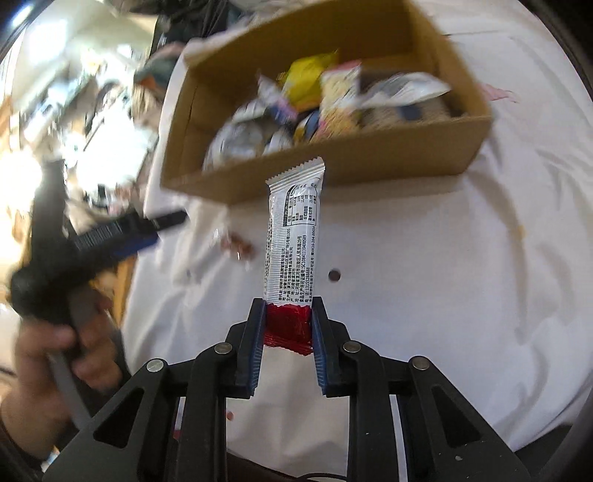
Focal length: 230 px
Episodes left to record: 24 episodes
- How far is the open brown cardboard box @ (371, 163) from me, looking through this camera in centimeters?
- 15.0 centimetres
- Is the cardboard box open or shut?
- Open
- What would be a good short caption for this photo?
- Gripper reaching for a wrapped bar
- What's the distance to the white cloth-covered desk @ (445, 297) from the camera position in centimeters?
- 13.0 centimetres
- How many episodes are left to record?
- 24 episodes
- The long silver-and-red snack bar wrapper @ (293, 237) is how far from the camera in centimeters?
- 12.2 centimetres
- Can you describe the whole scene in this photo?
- A black two-fingered gripper reaches over a surface covered in white cloth, with a wrapped bar between or just beyond its fingertips. Behind it is a cardboard container holding assorted packets, and on the left a hand holds a blurry black device. The background at the upper left is cluttered and out of focus.
